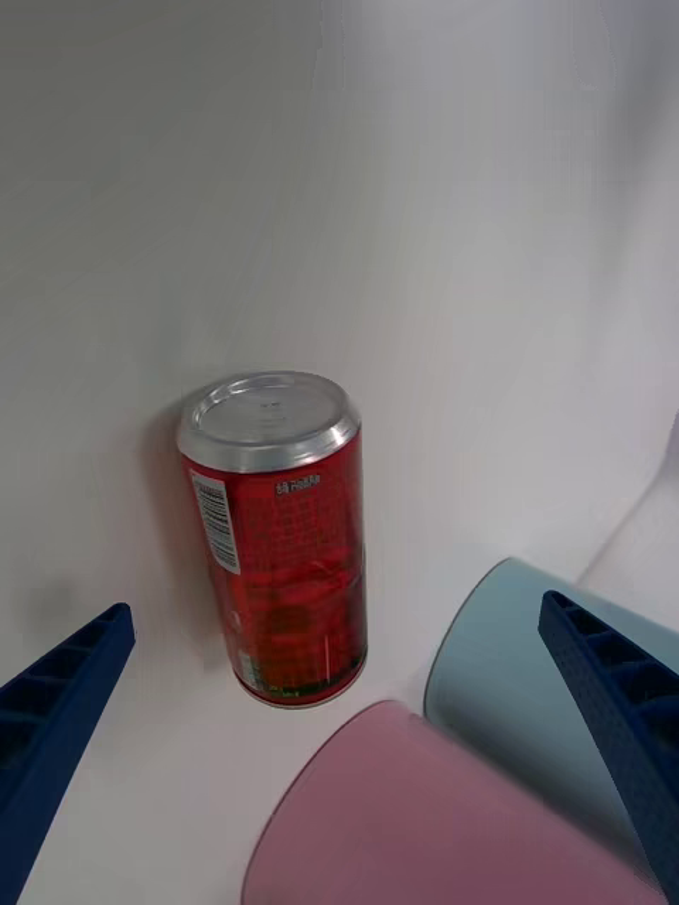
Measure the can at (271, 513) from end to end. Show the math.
Real size ≈ 11.0 cm
Opposite edges: (267, 372), (278, 704)
Apparent size = √((278 − 267)² + (704 − 372)²) = 332 px
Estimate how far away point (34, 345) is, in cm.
12.9
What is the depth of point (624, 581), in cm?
69.1
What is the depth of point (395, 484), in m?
0.27
